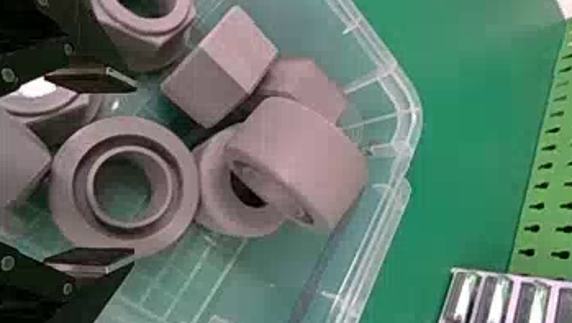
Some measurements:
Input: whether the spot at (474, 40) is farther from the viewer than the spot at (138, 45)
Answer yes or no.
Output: Yes
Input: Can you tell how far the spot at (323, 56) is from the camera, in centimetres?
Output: It's about 30.7 cm away.
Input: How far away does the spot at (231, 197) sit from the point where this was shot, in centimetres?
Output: About 28.2 cm.
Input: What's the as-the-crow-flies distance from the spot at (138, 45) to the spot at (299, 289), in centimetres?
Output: Estimated: 22.1 cm.
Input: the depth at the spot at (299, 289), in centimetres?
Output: 25.9 cm or so.
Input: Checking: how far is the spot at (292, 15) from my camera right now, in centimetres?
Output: 28.9 cm from the camera.
